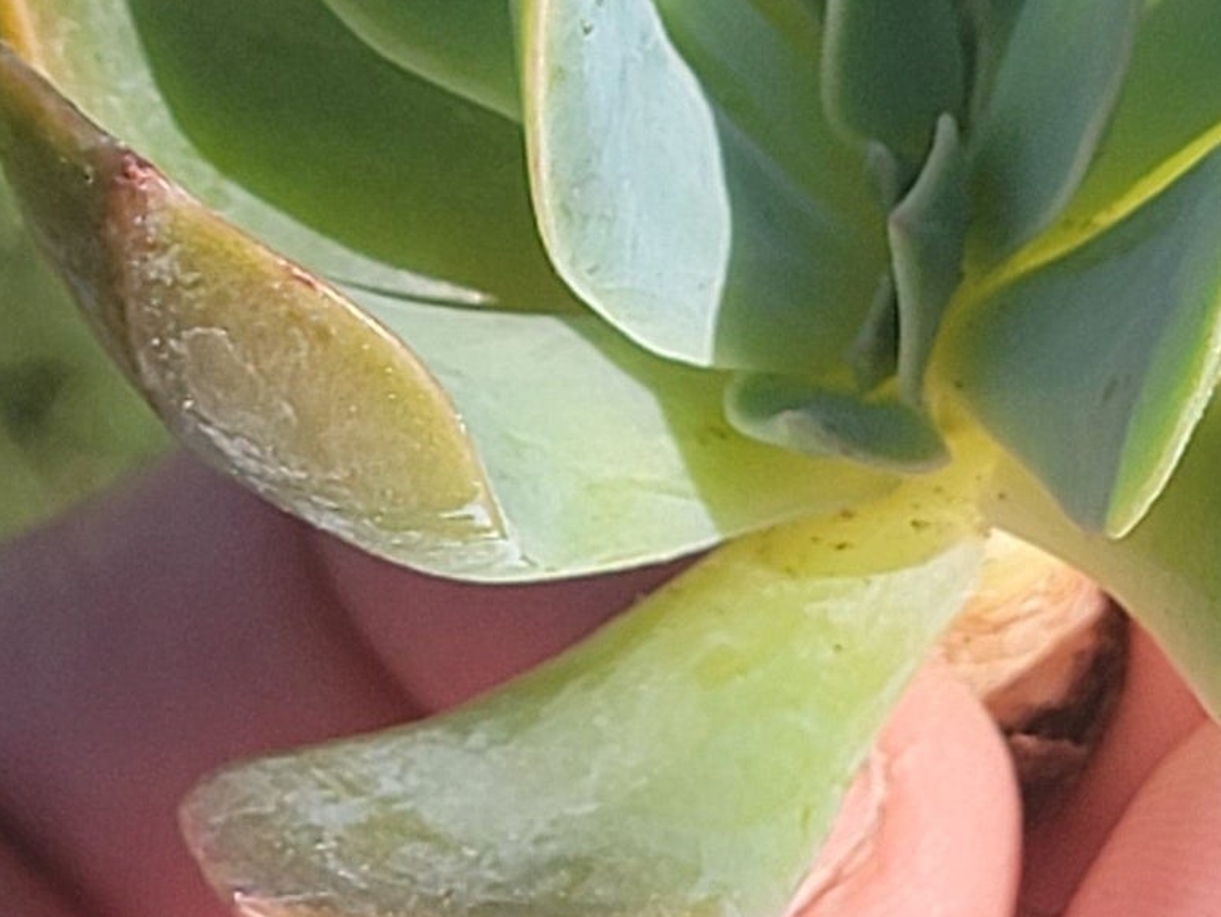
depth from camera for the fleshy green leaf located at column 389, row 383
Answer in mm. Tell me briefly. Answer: Roughly 109 millimetres.
